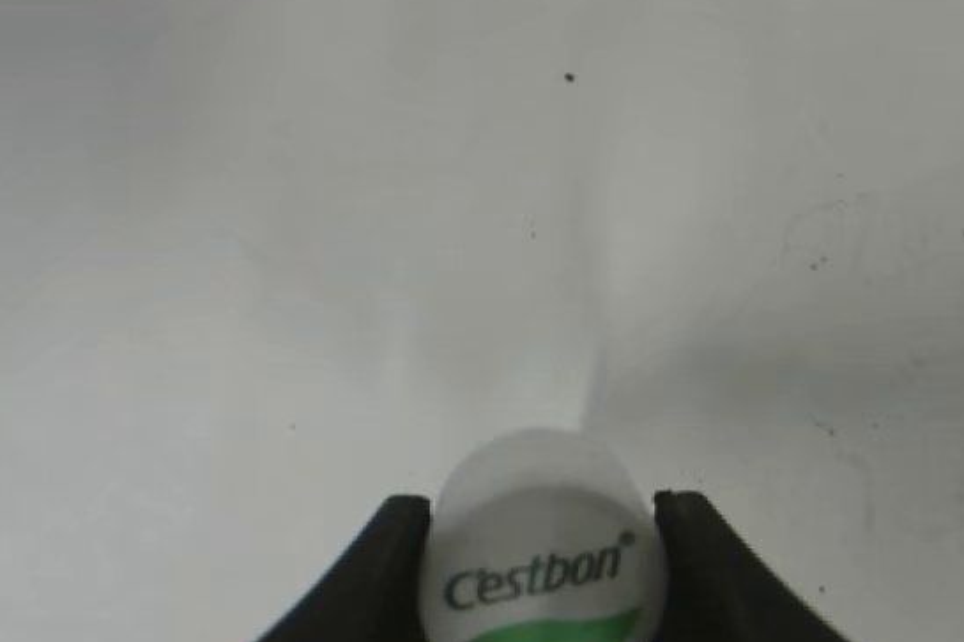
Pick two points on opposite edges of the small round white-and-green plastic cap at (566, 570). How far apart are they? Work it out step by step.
Actual size: about 2.8 cm
Edges: (427, 548), (665, 587)
Apparent size = sqrt((665 - 427)^2 + (587 - 548)^2) = 241 px
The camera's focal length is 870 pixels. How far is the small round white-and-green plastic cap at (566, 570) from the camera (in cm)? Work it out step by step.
Distance from the camera = focal length * actual size / apparent size = 870 * 2.8 / 241 = 10.1 cm
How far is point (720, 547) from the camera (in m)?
0.10
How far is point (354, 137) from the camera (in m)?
0.14
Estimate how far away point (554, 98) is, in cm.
13.6
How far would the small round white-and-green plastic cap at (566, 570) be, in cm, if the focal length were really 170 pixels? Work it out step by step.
Distance from the camera = focal length * actual size / apparent size = 170 * 2.8 / 241 = 2.0 cm
